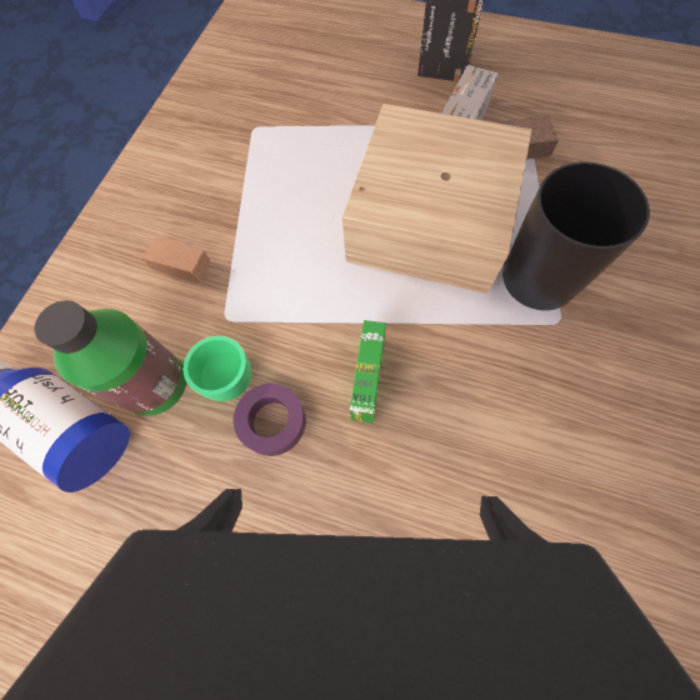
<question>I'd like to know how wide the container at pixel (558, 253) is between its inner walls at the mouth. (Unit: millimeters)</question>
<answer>approx. 72 millimeters</answer>
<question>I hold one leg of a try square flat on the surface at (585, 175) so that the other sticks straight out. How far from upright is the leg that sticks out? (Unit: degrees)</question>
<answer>approx. 89°</answer>
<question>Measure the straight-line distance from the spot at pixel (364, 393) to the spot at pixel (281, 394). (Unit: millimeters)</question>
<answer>approx. 69 millimeters</answer>
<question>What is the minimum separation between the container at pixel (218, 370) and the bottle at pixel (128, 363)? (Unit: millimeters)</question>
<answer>approx. 9 millimeters</answer>
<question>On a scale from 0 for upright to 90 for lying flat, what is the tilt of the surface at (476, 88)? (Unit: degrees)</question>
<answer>approx. 90°</answer>
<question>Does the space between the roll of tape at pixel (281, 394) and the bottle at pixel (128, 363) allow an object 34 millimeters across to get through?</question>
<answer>yep</answer>
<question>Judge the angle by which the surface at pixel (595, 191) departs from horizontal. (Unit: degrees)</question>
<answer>approx. 89°</answer>
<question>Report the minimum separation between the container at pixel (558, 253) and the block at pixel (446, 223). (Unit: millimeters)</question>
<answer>approx. 6 millimeters</answer>
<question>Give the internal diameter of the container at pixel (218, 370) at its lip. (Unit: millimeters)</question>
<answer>approx. 43 millimeters</answer>
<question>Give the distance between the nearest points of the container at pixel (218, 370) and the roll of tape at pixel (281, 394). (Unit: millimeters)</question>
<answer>approx. 7 millimeters</answer>
